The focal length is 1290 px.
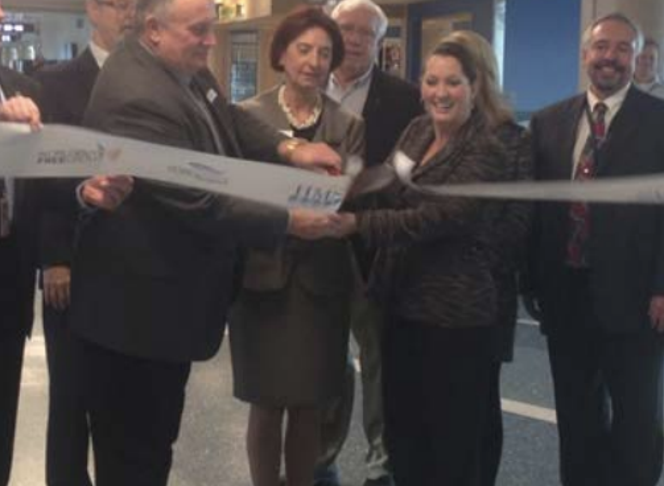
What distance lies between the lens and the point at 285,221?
343cm

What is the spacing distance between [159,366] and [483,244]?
3.40ft

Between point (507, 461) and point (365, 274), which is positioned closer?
point (365, 274)

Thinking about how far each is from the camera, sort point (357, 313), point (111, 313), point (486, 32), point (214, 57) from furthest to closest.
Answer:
point (214, 57), point (486, 32), point (357, 313), point (111, 313)

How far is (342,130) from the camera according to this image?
408cm

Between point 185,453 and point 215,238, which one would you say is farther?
point 185,453

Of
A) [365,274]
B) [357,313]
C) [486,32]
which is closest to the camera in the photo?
[365,274]

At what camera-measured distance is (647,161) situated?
13.8ft

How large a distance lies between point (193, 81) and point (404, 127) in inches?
44.5

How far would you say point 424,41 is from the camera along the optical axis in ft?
58.9

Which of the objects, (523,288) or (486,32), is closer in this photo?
(523,288)

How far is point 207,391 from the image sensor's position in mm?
6304

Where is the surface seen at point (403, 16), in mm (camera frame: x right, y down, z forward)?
(1000, -3190, 18245)

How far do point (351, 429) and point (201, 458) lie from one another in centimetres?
80

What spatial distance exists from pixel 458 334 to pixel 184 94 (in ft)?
3.50

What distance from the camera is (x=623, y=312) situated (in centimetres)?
419

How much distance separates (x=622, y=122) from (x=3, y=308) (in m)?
2.07

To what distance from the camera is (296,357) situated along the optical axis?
379cm

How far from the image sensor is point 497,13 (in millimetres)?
15801

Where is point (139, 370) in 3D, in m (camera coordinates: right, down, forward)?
(-0.52, 0.34, 3.48)

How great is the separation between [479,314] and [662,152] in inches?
36.0

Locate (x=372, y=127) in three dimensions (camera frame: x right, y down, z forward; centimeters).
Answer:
(14, -40, 451)

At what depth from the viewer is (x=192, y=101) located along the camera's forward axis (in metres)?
3.49
